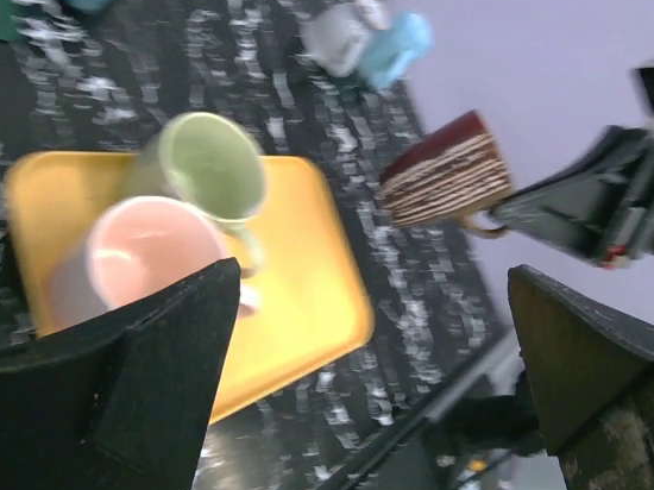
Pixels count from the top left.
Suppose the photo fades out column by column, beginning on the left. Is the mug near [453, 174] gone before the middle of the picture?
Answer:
no
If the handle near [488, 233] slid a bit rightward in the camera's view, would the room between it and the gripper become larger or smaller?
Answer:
larger
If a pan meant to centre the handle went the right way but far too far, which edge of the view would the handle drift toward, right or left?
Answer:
left
